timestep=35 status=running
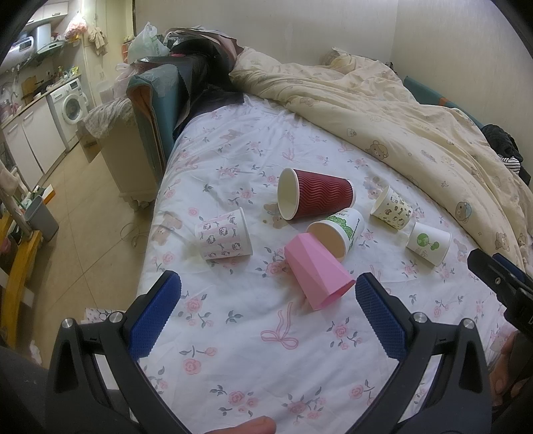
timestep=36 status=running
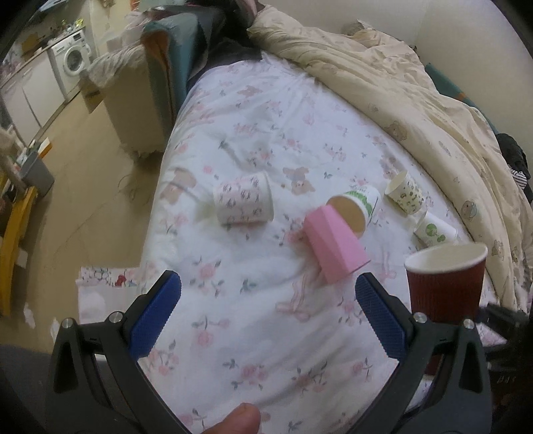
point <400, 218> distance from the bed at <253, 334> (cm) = 33.8
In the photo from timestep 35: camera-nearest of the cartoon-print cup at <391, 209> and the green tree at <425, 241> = green tree
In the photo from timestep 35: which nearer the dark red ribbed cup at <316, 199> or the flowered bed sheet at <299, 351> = flowered bed sheet
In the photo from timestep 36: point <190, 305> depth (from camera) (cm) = 21.3
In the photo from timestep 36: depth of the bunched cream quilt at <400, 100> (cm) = 45.2
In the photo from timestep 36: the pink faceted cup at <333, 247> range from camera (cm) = 24.1
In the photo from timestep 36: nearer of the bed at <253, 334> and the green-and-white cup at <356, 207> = bed
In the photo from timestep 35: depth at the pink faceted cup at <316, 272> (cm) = 23.8
